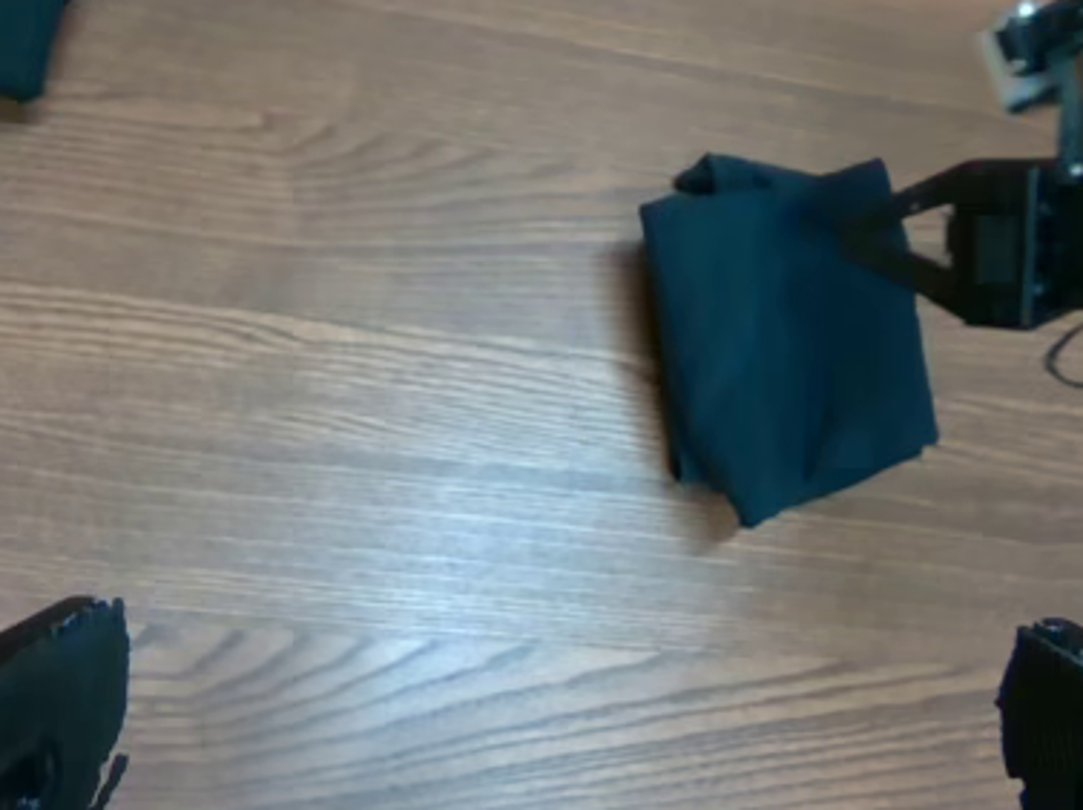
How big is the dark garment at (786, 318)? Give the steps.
True span ≈ 19.6 cm
Opposite edges: (767, 169), (811, 499)
Span in the image = √((811 − 767)² + (499 − 169)²) = 333 px
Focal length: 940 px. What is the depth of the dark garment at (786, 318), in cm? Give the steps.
Distance from the camera = focal length × true span / span in the image = 940 × 19.6 / 333 = 55.3 cm
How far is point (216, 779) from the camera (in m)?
0.422
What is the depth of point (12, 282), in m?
0.475
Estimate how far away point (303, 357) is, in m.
0.498
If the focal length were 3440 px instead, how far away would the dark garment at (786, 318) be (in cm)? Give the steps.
Distance from the camera = focal length × true span / span in the image = 3440 × 19.6 / 333 = 202.5 cm
